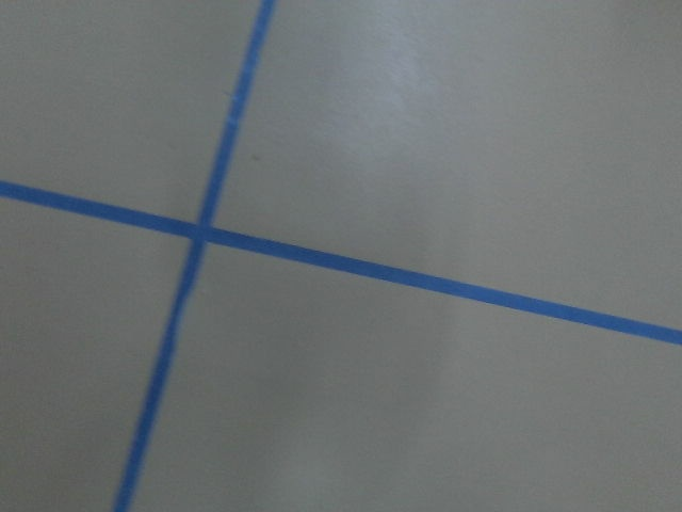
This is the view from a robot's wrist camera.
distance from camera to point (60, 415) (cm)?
29.7

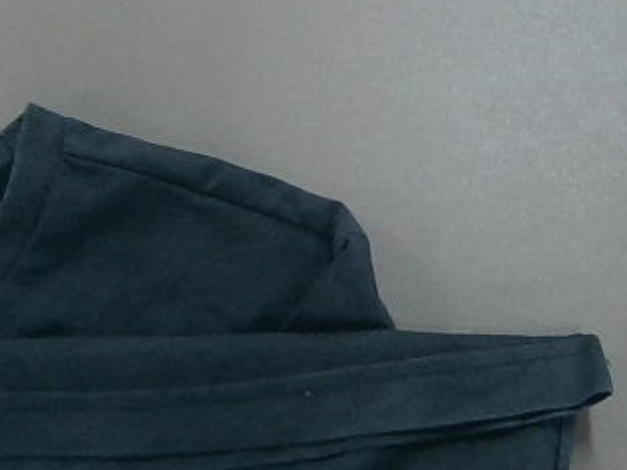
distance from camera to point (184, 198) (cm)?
34.5

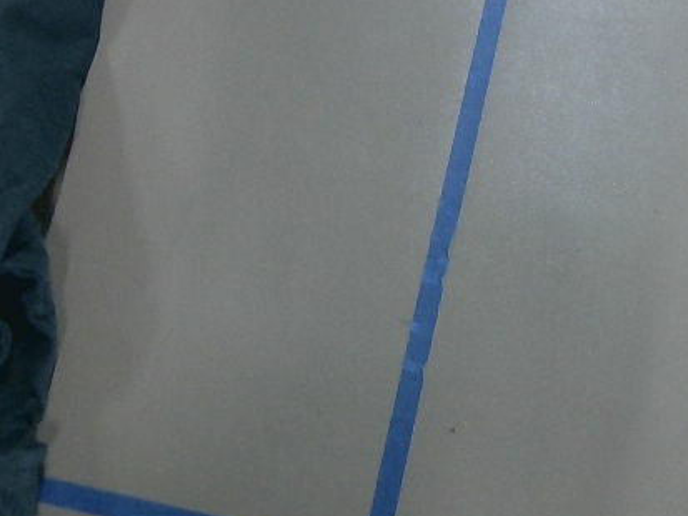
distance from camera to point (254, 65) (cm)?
35.4

